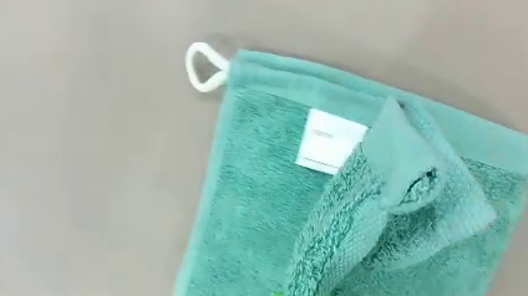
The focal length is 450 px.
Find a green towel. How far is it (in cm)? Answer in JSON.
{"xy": [366, 234], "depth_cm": 13.5}
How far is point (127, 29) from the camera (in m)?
0.260
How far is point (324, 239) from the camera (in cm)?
13.7
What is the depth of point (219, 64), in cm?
25.5
